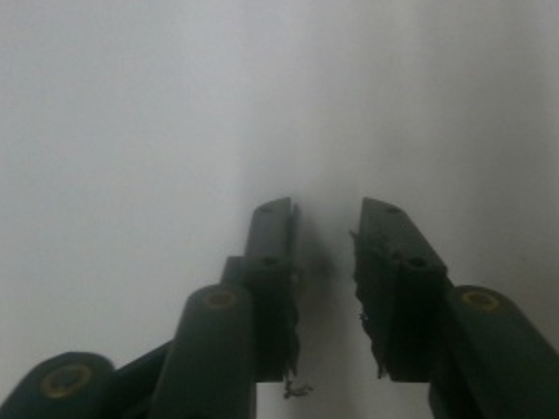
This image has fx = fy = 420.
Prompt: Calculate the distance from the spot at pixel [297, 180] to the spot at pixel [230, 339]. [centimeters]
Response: Roughly 6.1 centimeters

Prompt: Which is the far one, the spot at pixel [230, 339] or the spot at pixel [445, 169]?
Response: The spot at pixel [445, 169]

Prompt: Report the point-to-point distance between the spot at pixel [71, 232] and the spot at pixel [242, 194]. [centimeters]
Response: Roughly 4.8 centimeters

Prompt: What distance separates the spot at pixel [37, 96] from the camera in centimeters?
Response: Roughly 11.5 centimeters

